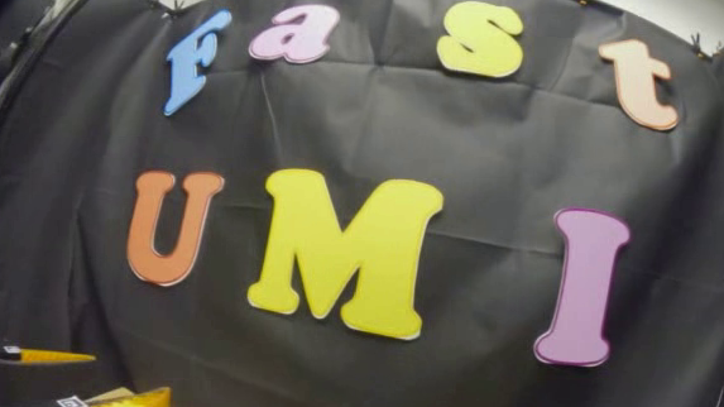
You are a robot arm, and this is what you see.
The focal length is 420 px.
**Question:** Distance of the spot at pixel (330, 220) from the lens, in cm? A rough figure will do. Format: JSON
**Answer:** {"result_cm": 81}

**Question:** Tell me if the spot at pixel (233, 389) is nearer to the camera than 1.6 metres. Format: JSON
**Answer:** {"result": true}

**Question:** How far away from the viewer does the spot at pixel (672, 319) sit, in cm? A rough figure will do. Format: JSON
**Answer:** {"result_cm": 61}

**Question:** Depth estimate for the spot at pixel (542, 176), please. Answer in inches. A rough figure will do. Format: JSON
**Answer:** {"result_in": 29}

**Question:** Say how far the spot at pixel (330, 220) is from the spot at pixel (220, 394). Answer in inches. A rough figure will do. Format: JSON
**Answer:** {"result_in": 20}

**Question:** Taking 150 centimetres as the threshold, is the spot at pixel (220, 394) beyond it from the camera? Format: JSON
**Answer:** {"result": false}

